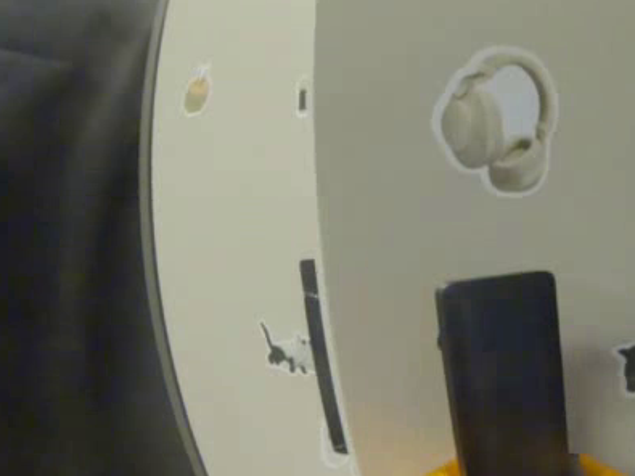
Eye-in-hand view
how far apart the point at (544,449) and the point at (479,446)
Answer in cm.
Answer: 1.7 cm
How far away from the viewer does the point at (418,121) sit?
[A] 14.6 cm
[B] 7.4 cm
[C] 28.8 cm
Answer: [A] 14.6 cm
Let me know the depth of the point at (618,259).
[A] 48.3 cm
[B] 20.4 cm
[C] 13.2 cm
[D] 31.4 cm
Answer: [C] 13.2 cm
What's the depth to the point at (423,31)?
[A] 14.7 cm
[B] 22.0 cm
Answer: [A] 14.7 cm
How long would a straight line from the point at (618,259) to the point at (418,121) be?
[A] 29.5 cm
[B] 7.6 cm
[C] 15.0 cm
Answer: [B] 7.6 cm
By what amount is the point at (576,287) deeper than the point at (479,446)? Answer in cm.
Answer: 2.3 cm
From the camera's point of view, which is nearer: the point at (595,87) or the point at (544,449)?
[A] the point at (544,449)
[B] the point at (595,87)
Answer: [A] the point at (544,449)
